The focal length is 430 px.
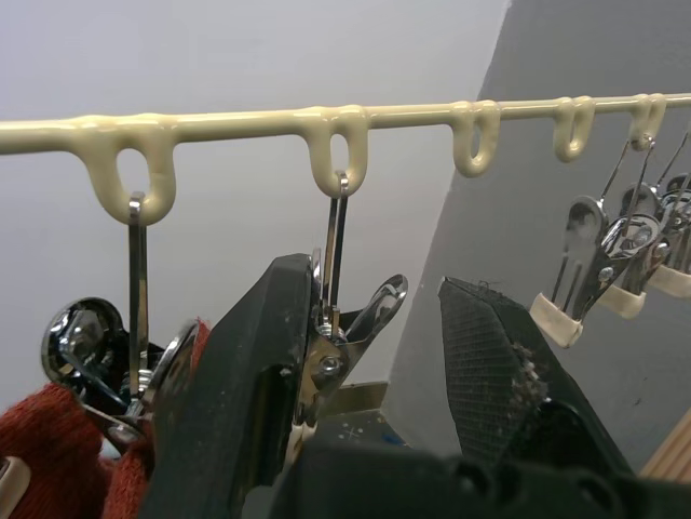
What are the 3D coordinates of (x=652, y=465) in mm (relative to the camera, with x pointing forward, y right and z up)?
(433, 318, -212)

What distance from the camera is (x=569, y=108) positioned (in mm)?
145

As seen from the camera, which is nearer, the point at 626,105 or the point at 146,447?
the point at 146,447

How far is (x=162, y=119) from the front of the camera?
0.289 feet

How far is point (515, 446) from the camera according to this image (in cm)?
6.5

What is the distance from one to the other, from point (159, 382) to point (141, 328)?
0.014 m

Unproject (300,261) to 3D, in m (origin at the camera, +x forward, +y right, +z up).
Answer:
(0.097, -0.010, 0.000)

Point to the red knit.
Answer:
(44,434)

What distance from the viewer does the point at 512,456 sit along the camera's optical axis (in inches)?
2.59

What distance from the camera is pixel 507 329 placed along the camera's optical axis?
2.96 inches

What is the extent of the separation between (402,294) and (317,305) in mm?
29

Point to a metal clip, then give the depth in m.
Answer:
(347,335), 0.096 m

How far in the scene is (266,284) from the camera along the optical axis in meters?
0.084

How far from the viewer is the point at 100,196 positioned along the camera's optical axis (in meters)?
0.089

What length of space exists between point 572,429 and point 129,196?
0.313 ft

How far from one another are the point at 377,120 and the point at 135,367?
0.084 meters

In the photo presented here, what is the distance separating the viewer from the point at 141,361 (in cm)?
9.8

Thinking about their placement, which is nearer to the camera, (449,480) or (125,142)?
(449,480)

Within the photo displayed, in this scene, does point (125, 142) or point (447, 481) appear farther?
point (125, 142)
